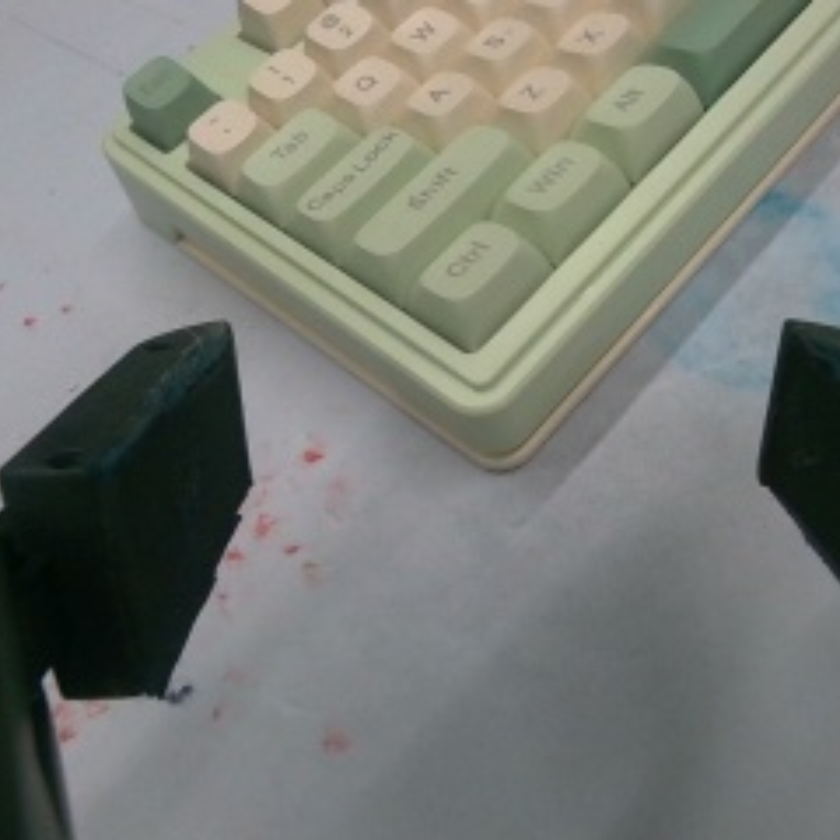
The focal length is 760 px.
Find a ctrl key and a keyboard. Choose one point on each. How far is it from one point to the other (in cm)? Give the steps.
Ctrl key: at (169, 96), depth ≈ 17.9 cm
Keyboard: at (456, 173), depth ≈ 14.8 cm
Difference across the image ≈ 7.4 cm
Depth difference = 17.9 - 14.8 = 3.1 cm
Distance = √(difference across the image² + depth difference²) = √(7.4² + 3.1²) = 8.0 cm
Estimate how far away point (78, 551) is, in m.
0.07
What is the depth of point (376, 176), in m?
0.15
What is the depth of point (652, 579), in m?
0.13
